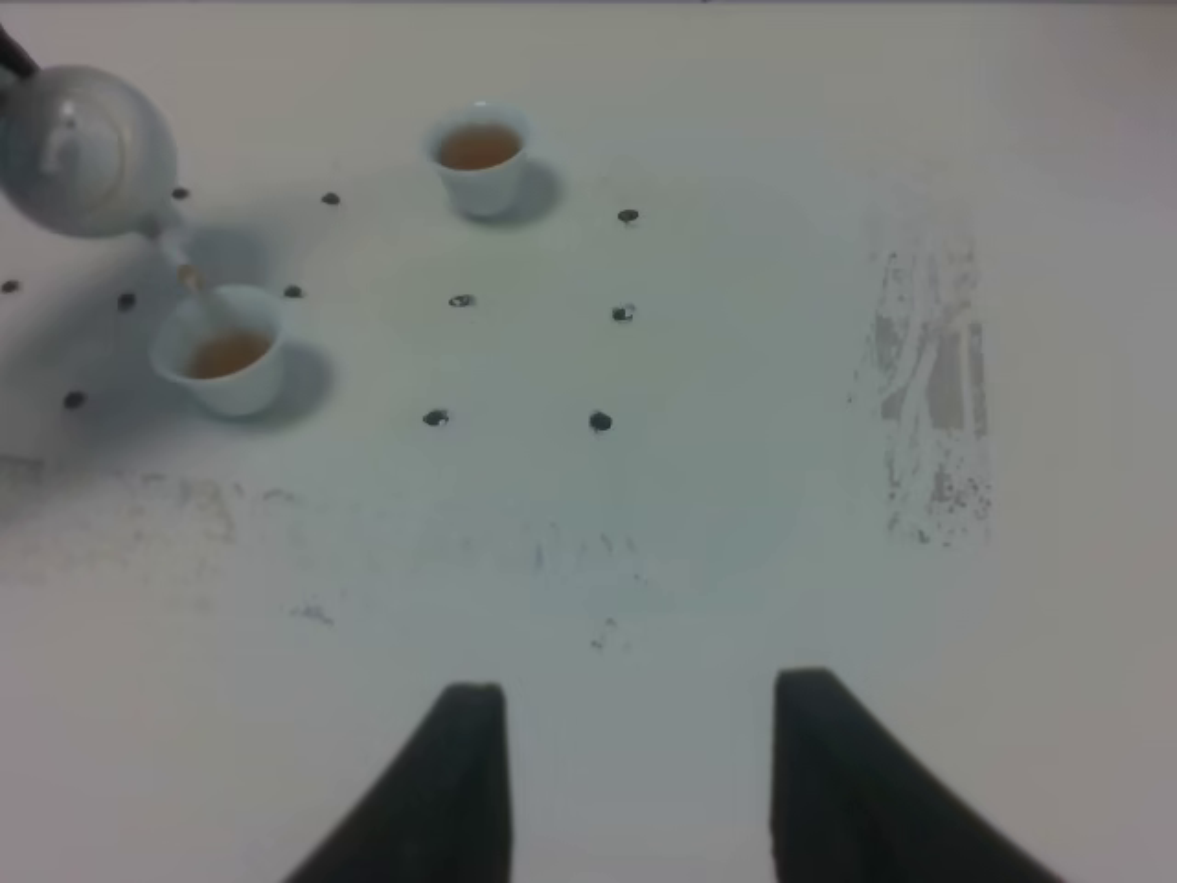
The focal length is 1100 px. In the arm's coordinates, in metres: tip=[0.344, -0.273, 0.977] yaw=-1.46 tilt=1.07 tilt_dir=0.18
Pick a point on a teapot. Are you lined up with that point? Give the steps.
Teapot: at (85, 148)
Spot straight below the gripper: below the image
Gap right in the image ~ -0.218 m
Gap up in the image ~ 0.315 m
Image right, in the arm's axes = (cos(yaw), sin(yaw)) = (cos(-1.46), sin(-1.46)) = (0.111, -0.994)
Image up, in the arm's axes = (-sin(yaw), cos(yaw)) = (0.994, 0.111)
Move = gap right * image right + gap up * image up = -0.218 * (0.111, -0.994) + 0.315 * (0.994, 0.111) = (0.289, 0.252) m
Target = tip + move = (0.344, -0.273) + (0.289, 0.252) = (0.633, -0.021) m
Distance to move = sqrt(0.289**2 + 0.252**2) = 0.383 m
Lined up (within 0.02 m)? 0.383 >= 0.02, so no
